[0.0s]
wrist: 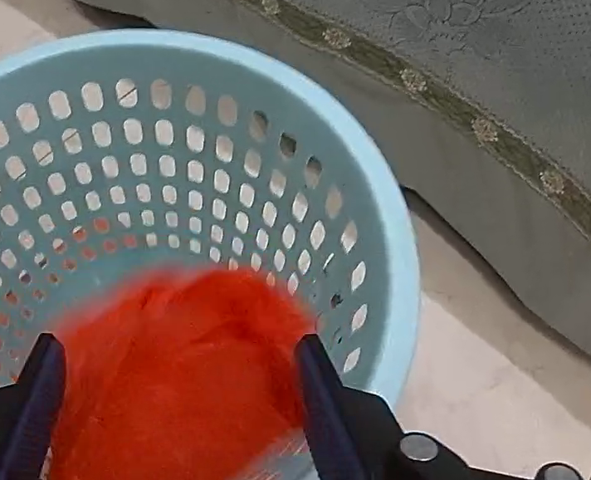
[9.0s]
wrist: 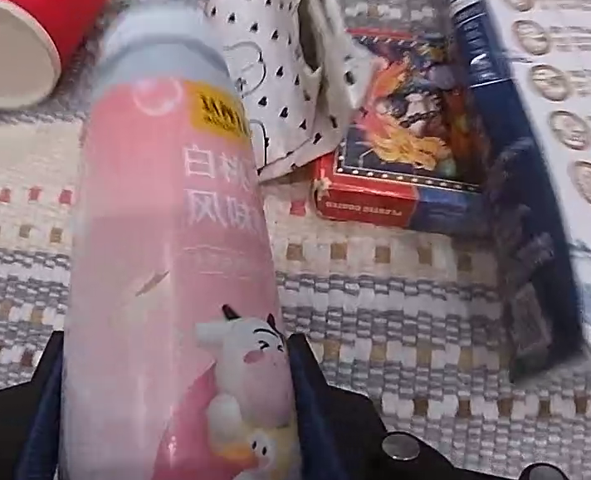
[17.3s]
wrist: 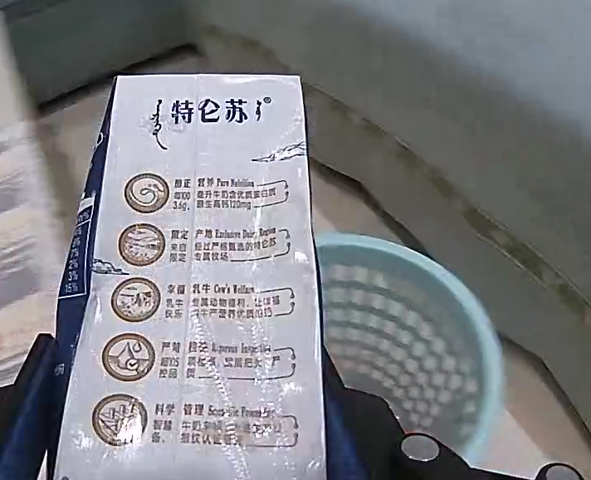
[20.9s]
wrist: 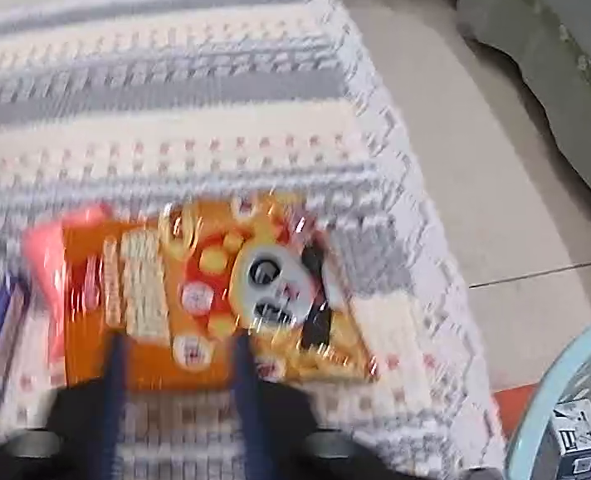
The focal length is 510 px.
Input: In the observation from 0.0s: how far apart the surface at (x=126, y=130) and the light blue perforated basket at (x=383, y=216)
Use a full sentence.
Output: The real-world distance between the surface at (x=126, y=130) and the light blue perforated basket at (x=383, y=216) is approximately 17.2 centimetres.
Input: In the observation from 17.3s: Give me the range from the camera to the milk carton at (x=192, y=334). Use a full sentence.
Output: The distance between the camera and the milk carton at (x=192, y=334) comes out to 10.3 centimetres.
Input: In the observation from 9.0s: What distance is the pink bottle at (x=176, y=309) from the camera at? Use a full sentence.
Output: Relative to the camera, the pink bottle at (x=176, y=309) sits at a depth of 9.1 centimetres.
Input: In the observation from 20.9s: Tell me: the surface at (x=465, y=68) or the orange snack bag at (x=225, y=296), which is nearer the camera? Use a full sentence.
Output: Looking at the surface at (x=465, y=68) and the orange snack bag at (x=225, y=296), the camera sits closer to the orange snack bag at (x=225, y=296).
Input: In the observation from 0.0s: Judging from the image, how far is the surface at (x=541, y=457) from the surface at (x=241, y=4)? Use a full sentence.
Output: The 3D distance between the surface at (x=541, y=457) and the surface at (x=241, y=4) comes to 60.3 centimetres.
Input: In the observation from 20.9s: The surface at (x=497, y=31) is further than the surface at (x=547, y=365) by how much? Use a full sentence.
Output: From the viewpoint, the surface at (x=497, y=31) is farther than the surface at (x=547, y=365) by approximately 29.4 centimetres.
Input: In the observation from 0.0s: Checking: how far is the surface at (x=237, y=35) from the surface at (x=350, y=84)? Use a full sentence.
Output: In the real scene, the surface at (x=237, y=35) and the surface at (x=350, y=84) are separated by 15.5 centimetres, point to point.
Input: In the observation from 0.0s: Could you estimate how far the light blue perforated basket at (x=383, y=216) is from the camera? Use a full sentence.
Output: Measured from the camera, the light blue perforated basket at (x=383, y=216) is 21.7 centimetres away.
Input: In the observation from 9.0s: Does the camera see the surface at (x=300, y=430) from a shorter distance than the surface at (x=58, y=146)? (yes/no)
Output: Yes.
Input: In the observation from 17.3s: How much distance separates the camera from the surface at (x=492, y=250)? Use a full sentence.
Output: The depth of the surface at (x=492, y=250) is 68.1 centimetres.
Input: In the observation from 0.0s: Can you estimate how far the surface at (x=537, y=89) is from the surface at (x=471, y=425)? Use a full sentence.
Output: In the real scene, the surface at (x=471, y=425) and the surface at (x=537, y=89) are separated by 33.7 centimetres, point to point.
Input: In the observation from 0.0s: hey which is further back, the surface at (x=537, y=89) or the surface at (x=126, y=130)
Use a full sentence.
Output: Of the surface at (x=537, y=89) and the surface at (x=126, y=130), the one farther from the camera is the surface at (x=537, y=89).
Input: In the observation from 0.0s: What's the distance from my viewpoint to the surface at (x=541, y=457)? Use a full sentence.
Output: In camera coordinates, the surface at (x=541, y=457) has a depth of 49.1 centimetres.
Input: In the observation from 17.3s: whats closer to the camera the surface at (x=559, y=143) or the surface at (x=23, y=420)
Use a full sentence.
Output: Comparing how far the surface at (x=559, y=143) and the surface at (x=23, y=420) are from the camera, the nearer is the surface at (x=23, y=420).
